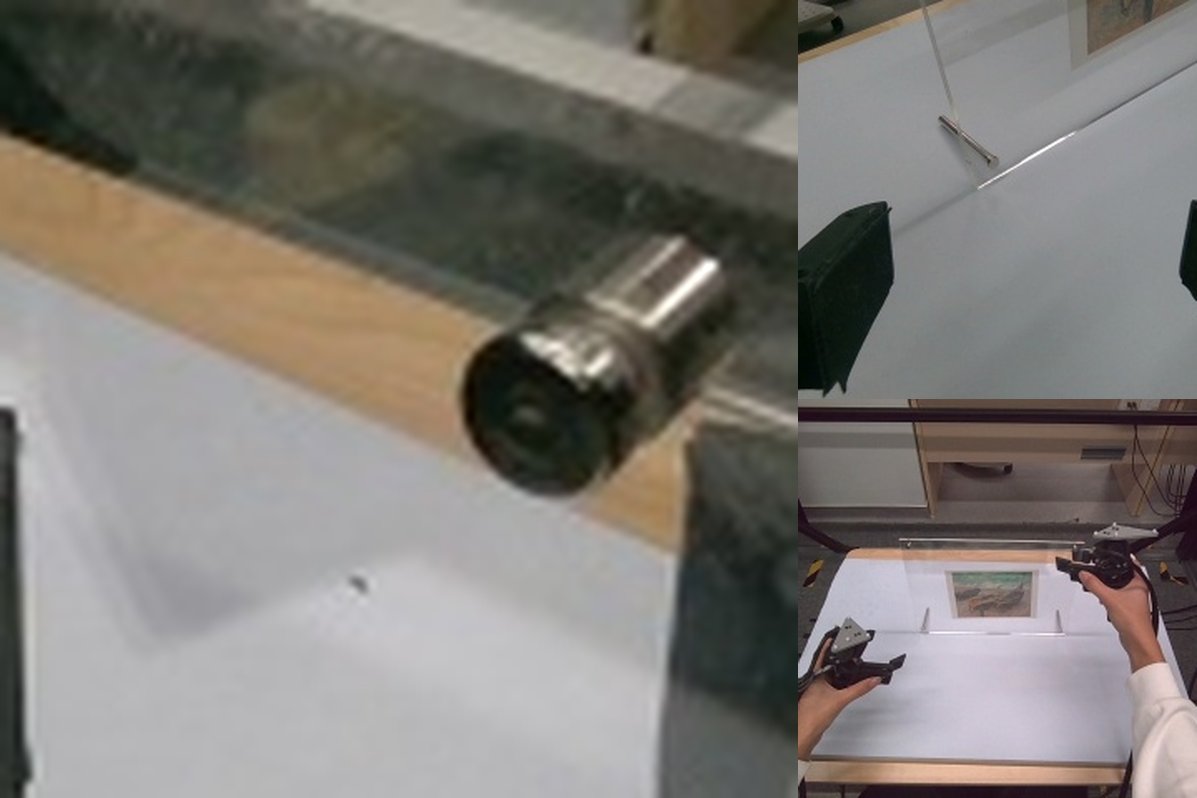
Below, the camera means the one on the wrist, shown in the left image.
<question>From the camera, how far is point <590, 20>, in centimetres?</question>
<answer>151.6</answer>
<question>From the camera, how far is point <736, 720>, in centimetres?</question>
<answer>8.4</answer>
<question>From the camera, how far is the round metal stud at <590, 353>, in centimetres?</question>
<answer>7.6</answer>
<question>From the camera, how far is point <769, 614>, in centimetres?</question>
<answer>8.0</answer>
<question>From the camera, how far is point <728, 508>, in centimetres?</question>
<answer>7.9</answer>
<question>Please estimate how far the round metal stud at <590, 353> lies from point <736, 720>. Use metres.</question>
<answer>0.020</answer>
